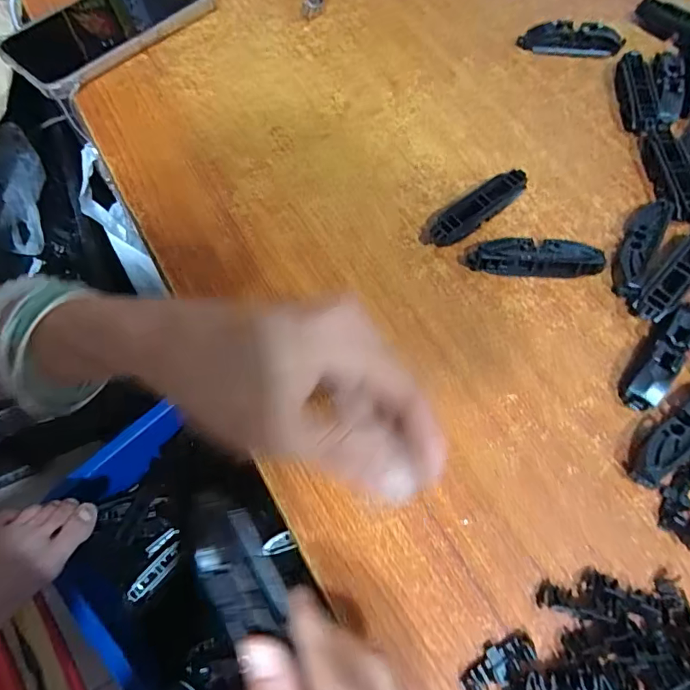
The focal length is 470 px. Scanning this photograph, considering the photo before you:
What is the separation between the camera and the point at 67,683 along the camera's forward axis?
45.3cm

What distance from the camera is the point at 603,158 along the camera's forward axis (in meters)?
0.334

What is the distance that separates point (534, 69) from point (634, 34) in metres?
0.100

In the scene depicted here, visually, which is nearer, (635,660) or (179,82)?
(635,660)

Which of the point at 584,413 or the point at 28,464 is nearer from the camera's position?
the point at 584,413

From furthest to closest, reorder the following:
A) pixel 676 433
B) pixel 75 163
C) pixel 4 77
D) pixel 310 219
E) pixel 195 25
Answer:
pixel 75 163
pixel 4 77
pixel 195 25
pixel 310 219
pixel 676 433

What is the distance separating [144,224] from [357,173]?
5.85 inches

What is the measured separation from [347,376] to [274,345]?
0.027m

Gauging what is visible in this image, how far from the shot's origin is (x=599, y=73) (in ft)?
1.245

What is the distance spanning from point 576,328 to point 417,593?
17.2cm

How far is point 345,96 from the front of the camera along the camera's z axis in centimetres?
36.2

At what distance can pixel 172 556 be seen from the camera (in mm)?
540

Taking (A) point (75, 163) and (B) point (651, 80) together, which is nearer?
(B) point (651, 80)

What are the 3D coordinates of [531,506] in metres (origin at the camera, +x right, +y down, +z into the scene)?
(0.093, 0.081, 0.235)

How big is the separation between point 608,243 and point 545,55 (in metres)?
0.184

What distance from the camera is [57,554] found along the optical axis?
1.346 ft

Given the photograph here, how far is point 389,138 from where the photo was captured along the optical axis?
345 millimetres

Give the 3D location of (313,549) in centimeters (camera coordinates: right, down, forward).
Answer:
(-1.5, 9.8, 22.5)

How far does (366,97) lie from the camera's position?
14.22 inches

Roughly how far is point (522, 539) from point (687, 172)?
26.2 centimetres

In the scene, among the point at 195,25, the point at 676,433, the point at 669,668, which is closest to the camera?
the point at 669,668

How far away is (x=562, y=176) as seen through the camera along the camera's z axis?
32.7 cm

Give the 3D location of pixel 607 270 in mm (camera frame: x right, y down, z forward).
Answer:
(163, -46, 292)
